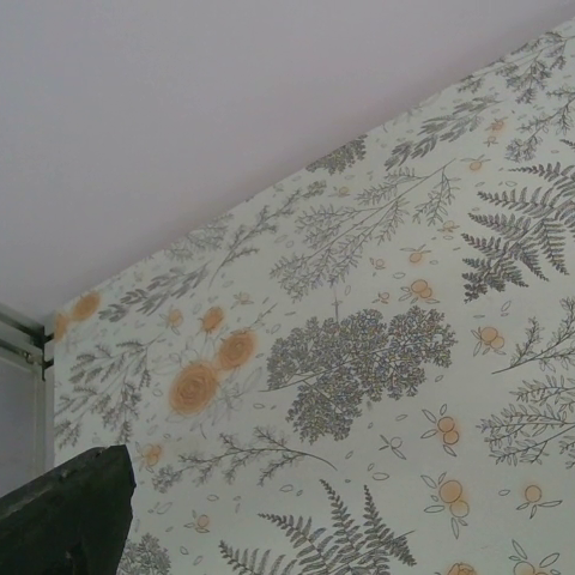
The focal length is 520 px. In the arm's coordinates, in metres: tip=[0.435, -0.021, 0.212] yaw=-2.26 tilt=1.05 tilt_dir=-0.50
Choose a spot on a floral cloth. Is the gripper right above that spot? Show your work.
Floral cloth: at (545, 282)
Where the gripper would land: (503, 569)
Offset right in the image: about 0.049 m
Offset up in the image: about 0.156 m
Image right, in the arm's axes = (cos(yaw), sin(yaw)) = (cos(-2.26), sin(-2.26)) = (-0.636, -0.772)
Image up, in the arm's axes = (-sin(yaw), cos(yaw)) = (0.772, -0.636)
Move = offset right * image right + offset up * image up = 0.049 * (-0.636, -0.772) + 0.156 * (0.772, -0.636) = (0.089, -0.137) m
Target = tip + move = (0.435, -0.021) + (0.089, -0.137) = (0.524, -0.158) m
Distance to move = sqrt(0.089^2 + (-0.137)^2) = 0.163 m
Lined up (within 0.02 m)? 0.163 >= 0.02, so no
